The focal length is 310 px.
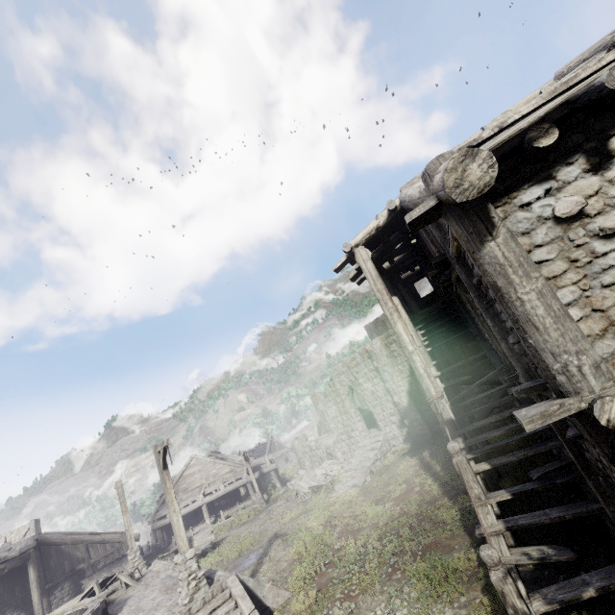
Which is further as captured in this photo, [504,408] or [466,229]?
[504,408]

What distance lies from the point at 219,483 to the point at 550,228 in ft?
109

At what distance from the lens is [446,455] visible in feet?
56.3

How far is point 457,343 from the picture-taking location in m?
12.5

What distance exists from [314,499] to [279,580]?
906 cm

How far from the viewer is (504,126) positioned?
180 inches

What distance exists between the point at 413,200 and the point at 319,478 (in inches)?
982

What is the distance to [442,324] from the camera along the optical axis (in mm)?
12852

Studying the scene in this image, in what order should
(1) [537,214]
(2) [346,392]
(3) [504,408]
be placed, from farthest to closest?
(2) [346,392] → (3) [504,408] → (1) [537,214]

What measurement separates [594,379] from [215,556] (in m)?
21.9

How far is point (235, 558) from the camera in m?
16.7

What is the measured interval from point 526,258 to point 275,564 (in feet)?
52.2

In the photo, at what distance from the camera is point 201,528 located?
93.5 ft

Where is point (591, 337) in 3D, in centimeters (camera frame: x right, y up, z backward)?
(307, -33, -332)

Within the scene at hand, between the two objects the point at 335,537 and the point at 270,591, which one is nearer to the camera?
the point at 270,591

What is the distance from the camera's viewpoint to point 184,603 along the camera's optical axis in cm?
928

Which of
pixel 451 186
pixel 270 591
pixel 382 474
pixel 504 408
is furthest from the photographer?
pixel 382 474

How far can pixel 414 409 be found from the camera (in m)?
20.2

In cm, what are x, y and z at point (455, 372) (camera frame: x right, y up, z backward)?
(597, -261, -1236)

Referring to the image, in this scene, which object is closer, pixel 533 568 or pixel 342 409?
pixel 533 568

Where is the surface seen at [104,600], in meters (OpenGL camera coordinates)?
(-7.68, -11.05, -11.62)

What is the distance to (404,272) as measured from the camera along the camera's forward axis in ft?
51.9

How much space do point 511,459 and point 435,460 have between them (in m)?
12.0
